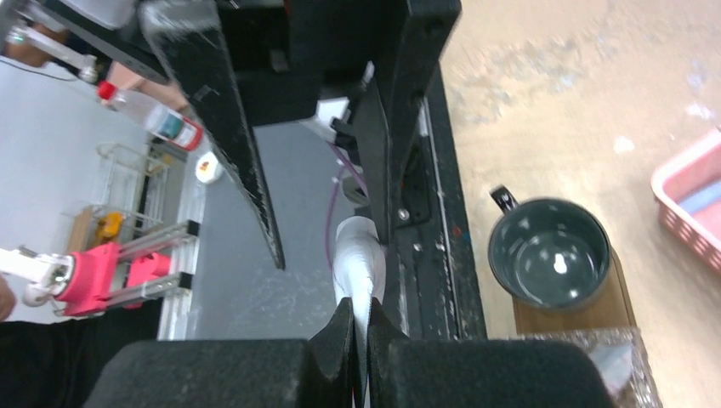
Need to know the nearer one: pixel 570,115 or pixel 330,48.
pixel 330,48
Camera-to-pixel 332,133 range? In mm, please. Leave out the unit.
421
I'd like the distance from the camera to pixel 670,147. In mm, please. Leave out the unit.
370
